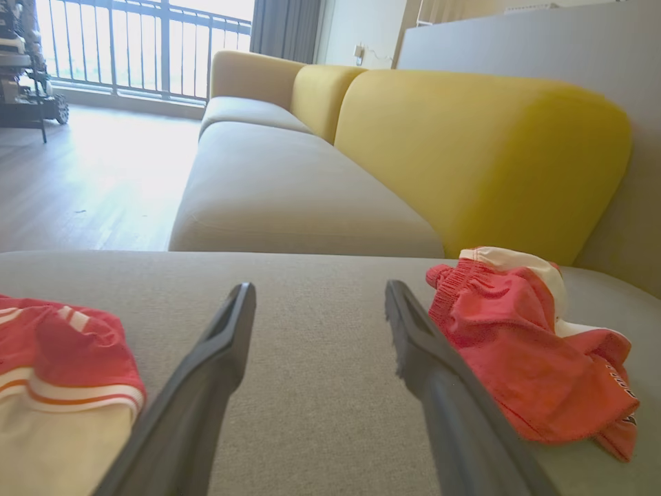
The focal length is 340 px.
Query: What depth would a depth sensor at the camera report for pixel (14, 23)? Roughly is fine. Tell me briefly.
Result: Somewhere near 198 cm.
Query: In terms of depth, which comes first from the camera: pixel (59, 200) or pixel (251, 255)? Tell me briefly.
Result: Closer: pixel (251, 255)
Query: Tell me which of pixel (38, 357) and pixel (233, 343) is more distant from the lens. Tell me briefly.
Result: That's pixel (38, 357).
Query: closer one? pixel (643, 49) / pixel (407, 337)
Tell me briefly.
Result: That would be pixel (407, 337).
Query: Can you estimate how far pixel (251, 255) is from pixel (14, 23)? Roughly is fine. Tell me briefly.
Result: They're about 283 cm apart.
